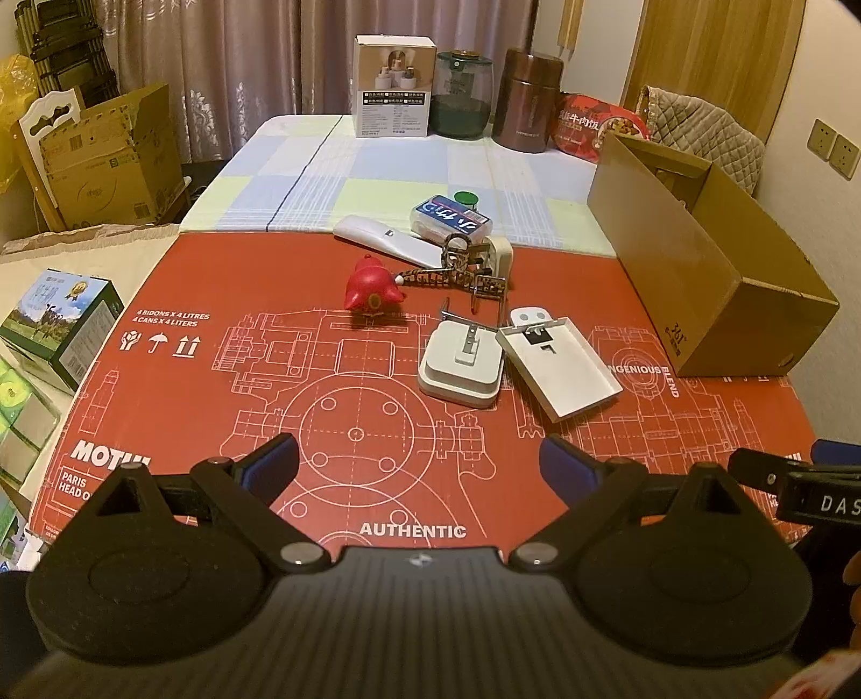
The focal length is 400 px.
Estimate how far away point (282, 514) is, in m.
0.241
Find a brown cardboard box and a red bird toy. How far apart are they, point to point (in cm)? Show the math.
Brown cardboard box: pixel (733, 299), depth ≈ 26.5 cm
Red bird toy: pixel (372, 287), depth ≈ 34.0 cm
Difference across the image ≈ 30.8 cm
Depth difference = 34.0 − 26.5 = 7.5 cm
Distance = √(difference across the image² + depth difference²) = √(30.8² + 7.5²) = 31.7 cm
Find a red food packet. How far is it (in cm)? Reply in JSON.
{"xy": [584, 122], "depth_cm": 65.3}
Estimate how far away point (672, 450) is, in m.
0.290
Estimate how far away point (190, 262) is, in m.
0.409
